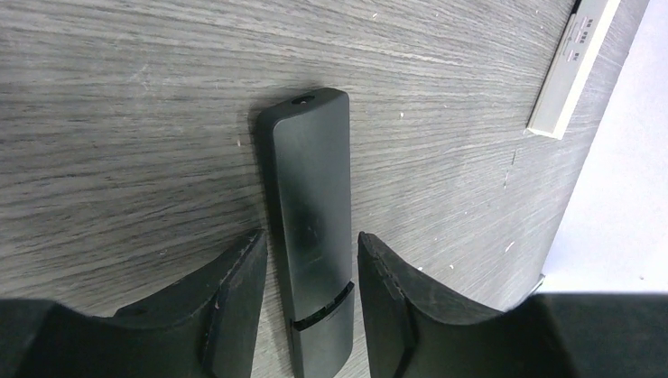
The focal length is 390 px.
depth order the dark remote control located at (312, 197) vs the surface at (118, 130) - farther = The dark remote control located at (312, 197).
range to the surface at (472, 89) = 9.7 inches.
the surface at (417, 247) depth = 10.5 inches.
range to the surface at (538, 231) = 22.1 inches.
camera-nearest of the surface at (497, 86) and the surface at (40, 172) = The surface at (40, 172).
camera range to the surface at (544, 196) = 20.2 inches.
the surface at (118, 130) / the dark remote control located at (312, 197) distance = 2.7 inches.
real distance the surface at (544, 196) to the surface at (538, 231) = 2.8 inches.
